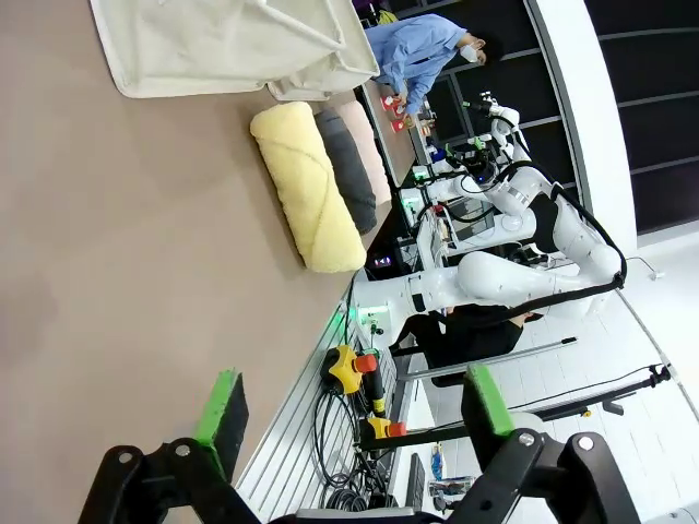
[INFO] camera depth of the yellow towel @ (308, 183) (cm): 45.7
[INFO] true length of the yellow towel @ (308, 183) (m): 0.215
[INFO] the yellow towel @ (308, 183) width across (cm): 7.4
